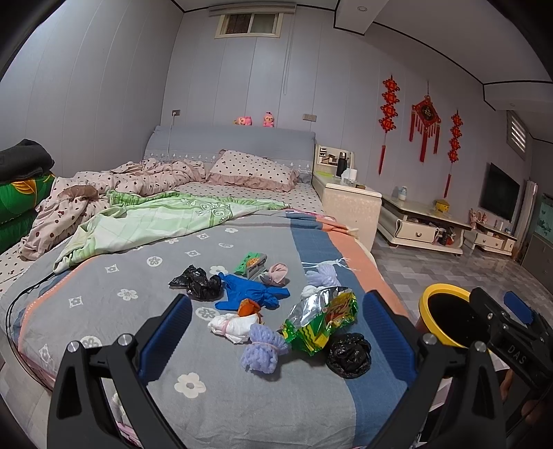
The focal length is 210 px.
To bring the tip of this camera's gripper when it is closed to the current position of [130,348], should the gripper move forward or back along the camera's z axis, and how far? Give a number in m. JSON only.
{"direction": "back", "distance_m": 0.072}

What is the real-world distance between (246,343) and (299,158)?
2061 mm

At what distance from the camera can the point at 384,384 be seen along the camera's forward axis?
229 millimetres

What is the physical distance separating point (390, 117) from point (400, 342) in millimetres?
2923

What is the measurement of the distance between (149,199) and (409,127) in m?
2.97

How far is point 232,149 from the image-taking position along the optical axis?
6.854 ft

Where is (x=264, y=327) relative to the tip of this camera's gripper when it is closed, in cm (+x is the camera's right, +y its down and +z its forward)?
(-1.7, 9.2, 14.4)

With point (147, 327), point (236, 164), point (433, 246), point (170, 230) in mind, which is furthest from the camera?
point (433, 246)

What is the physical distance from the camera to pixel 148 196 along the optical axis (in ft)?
4.05

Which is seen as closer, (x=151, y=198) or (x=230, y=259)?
(x=230, y=259)

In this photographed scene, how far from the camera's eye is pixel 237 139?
83.23 inches

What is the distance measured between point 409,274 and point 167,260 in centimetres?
182.2

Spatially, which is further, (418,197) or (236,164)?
(418,197)

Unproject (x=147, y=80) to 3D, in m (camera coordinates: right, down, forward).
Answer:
(-1.523, -1.834, 1.646)

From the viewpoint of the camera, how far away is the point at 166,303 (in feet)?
1.24

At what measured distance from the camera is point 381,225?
2362 millimetres

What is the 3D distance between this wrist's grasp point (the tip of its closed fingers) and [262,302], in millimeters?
298

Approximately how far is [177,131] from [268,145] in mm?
1144

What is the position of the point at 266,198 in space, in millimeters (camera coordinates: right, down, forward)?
(-70, -267, 1500)

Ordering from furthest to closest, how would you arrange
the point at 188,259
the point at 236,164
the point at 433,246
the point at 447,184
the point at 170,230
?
the point at 447,184 > the point at 433,246 > the point at 236,164 > the point at 170,230 > the point at 188,259

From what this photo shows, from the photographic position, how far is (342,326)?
0.36 m

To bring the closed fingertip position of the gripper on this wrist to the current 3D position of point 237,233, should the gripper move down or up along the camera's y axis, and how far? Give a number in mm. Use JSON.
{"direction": "up", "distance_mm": 42}

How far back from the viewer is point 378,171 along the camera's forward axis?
95.05 inches

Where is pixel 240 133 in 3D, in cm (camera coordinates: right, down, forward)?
(-39.5, -113.1, 214.1)

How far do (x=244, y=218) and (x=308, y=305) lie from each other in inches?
25.72

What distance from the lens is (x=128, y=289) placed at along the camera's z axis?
37.8 cm

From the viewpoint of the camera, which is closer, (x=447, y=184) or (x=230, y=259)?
(x=230, y=259)
